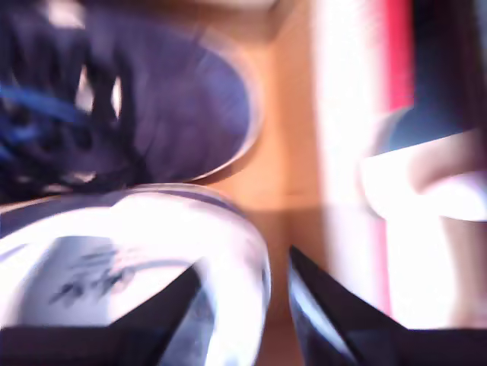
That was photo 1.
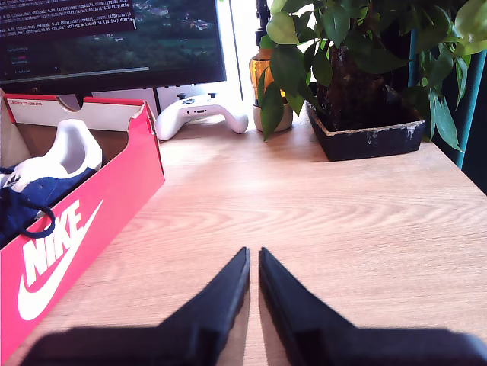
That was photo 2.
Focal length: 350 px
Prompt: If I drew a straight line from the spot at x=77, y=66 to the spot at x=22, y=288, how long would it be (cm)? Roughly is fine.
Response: Close to 31 cm.

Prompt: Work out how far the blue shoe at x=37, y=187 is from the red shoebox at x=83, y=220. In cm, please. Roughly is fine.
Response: I'd say 5 cm.

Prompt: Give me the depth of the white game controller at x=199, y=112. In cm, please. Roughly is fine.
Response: The depth is 58 cm.

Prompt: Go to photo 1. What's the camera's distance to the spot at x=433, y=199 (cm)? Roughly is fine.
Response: 28 cm from the camera.

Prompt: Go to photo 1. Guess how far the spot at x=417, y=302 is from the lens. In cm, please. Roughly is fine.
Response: The depth is 27 cm.

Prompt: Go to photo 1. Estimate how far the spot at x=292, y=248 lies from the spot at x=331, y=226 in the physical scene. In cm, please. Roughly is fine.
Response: I'd say 6 cm.

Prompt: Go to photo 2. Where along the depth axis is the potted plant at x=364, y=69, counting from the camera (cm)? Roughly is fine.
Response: I'd say 41 cm.

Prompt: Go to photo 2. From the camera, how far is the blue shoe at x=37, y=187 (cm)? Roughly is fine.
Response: The camera is 30 cm from the blue shoe at x=37, y=187.

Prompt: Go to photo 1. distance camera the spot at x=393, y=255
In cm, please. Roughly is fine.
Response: The depth is 27 cm.

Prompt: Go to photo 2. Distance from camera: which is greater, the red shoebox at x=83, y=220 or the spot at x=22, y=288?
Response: The red shoebox at x=83, y=220 is farther.

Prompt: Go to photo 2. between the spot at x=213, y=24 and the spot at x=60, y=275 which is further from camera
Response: It's the spot at x=213, y=24.

